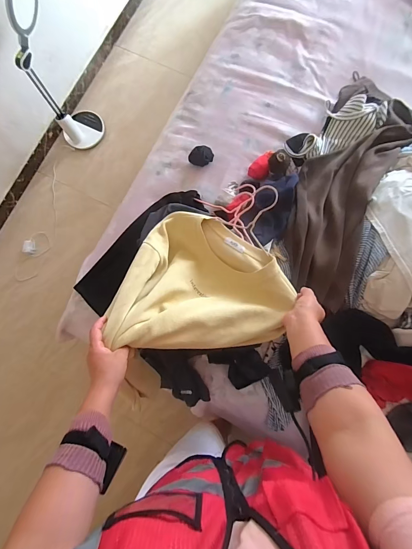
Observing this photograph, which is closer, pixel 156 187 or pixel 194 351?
pixel 194 351

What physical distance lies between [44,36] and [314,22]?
989 millimetres

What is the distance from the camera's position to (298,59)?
920mm

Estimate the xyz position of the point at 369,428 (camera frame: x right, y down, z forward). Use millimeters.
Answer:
(193, 182, 358)

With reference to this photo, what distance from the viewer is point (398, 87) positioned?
2.972ft

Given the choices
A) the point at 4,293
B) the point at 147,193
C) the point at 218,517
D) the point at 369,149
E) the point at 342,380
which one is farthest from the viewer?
the point at 4,293

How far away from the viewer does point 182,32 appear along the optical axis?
1.472 metres

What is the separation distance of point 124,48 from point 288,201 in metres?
1.276

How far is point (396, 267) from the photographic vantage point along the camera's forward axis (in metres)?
0.679

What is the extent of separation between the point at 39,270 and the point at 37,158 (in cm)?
52.6

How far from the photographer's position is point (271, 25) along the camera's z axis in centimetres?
91.9

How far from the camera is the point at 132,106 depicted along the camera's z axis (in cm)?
140.3

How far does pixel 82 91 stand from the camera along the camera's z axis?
55.18 inches

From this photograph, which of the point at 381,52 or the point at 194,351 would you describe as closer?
the point at 194,351

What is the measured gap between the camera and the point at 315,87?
0.908 m

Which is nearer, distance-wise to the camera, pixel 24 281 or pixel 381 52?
pixel 381 52

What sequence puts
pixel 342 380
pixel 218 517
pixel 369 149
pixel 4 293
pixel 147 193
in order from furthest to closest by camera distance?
pixel 4 293 > pixel 147 193 > pixel 369 149 > pixel 342 380 > pixel 218 517

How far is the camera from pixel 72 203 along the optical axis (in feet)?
4.782

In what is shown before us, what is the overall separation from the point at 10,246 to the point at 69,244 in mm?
253

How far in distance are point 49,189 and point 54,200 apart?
0.052m

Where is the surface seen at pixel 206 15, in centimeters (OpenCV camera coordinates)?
(0.2, -130.7, 146.8)

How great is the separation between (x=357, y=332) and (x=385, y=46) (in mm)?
895

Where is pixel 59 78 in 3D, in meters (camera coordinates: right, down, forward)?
(-0.633, -0.851, 1.254)
